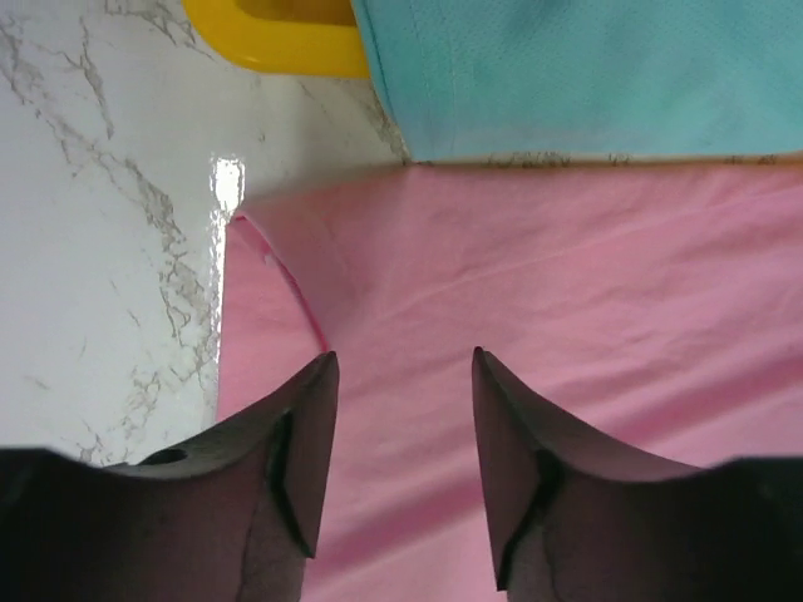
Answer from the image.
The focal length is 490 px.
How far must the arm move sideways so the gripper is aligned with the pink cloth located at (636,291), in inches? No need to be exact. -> 4 inches to the right
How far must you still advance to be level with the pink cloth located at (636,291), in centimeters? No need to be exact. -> 7 centimeters
